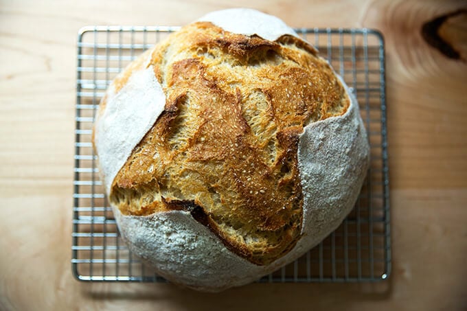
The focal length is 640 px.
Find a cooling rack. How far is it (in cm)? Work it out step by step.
Pixel: (319, 262)
Opposite edges: (77, 152), (387, 174)
Apparent size = √((387 − 77)² + (174 − 152)²) = 311 px
Real size ≈ 28.9 cm
Distance = focal length × real size ÷ apparent size = 640 × 28.9 ÷ 311 = 59.5 cm
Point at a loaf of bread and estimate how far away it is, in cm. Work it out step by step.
Pixel: (229, 151)
Opposite edges: (151, 264), (303, 42)
Apparent size = √((303 − 151)² + (264 − 42)²) = 269 px
Real size ≈ 21.0 cm
Distance = focal length × real size ÷ apparent size = 640 × 21.0 ÷ 269 = 50.0 cm
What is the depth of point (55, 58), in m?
0.607
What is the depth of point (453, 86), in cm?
61.5
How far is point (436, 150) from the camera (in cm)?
60.9
